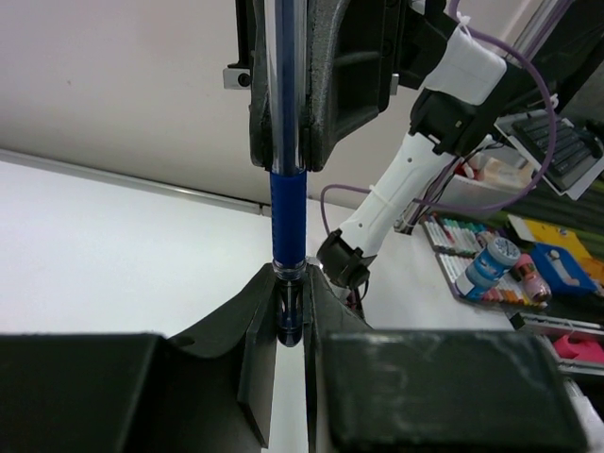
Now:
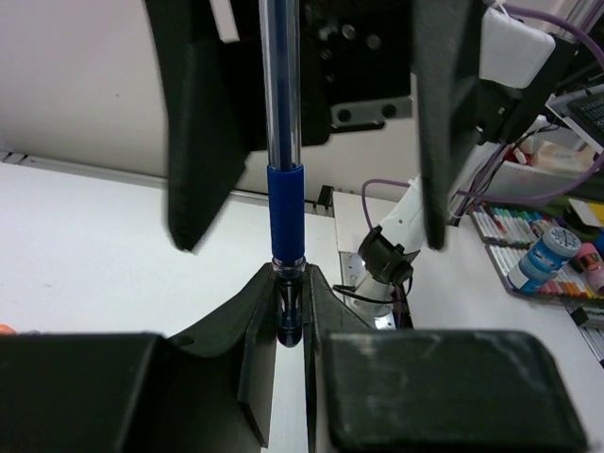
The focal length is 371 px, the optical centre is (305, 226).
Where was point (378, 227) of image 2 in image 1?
[338, 231]
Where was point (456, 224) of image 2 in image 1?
[409, 232]
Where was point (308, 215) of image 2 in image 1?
[266, 218]
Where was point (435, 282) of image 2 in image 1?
[389, 287]
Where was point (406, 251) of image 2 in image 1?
[364, 255]
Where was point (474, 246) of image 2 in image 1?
[425, 254]
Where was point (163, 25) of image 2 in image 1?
moved
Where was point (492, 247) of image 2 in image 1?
[441, 255]
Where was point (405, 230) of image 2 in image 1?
[364, 234]
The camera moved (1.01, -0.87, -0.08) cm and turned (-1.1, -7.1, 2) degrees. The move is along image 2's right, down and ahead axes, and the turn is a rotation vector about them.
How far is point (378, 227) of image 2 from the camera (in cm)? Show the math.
In image 1: (338, 231)
Lens distortion: small
Without the rotation = (338, 231) rotated by (1.1, 7.1, -2) degrees = (385, 222)
Disparity in x = 385 - 378 = 7 px, too small to triangulate
Depth: about 57.8 cm
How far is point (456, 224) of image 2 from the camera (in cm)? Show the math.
In image 1: (409, 232)
Lens distortion: small
Without the rotation = (409, 232) rotated by (1.1, 7.1, -2) degrees = (461, 220)
Disparity in x = 461 - 456 = 5 px, too small to triangulate
Depth: about 91.8 cm
